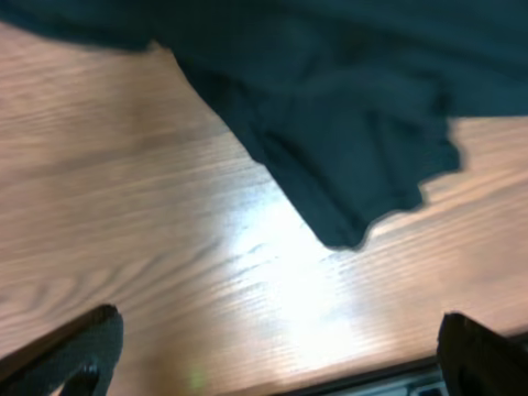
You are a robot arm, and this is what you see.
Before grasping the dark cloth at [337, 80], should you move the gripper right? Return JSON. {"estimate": true}
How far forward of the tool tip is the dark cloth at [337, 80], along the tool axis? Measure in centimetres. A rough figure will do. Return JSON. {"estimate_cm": 17}
